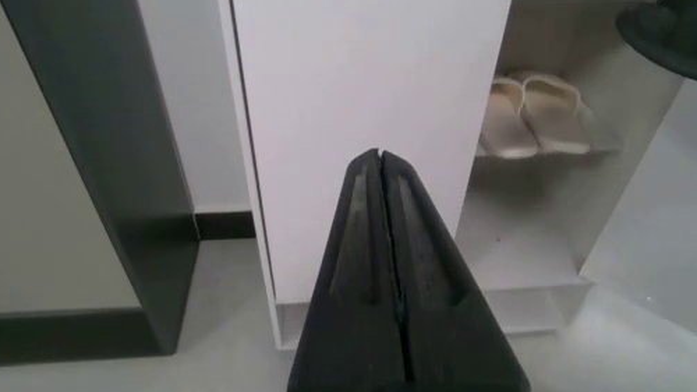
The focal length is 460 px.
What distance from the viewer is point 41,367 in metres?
0.757

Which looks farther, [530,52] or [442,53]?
[530,52]

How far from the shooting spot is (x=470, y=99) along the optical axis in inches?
18.82

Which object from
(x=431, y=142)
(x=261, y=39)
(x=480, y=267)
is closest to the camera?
(x=261, y=39)

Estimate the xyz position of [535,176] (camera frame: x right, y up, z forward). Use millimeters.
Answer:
(357, 37, 890)

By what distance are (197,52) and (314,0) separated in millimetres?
370

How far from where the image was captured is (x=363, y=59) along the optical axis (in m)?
0.439

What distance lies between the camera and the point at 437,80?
18.11 inches

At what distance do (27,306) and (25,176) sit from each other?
0.840 ft

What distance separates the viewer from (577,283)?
726mm

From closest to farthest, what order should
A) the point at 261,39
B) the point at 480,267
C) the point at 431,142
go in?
the point at 261,39, the point at 431,142, the point at 480,267

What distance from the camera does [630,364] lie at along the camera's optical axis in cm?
79.6

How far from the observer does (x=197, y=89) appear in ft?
2.446

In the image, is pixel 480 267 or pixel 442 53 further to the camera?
pixel 480 267

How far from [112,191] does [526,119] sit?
1.829 feet

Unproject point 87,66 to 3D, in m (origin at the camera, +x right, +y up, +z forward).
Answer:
(-0.289, 0.143, 0.506)

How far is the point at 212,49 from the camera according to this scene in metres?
0.703

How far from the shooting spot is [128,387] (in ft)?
2.426

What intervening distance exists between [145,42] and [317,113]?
1.192 feet

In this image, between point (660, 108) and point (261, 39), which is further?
point (660, 108)

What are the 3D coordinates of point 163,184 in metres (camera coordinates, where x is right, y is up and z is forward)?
(-0.300, 0.018, 0.749)

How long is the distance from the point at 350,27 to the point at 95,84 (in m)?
0.311

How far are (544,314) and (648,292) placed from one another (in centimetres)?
18.1
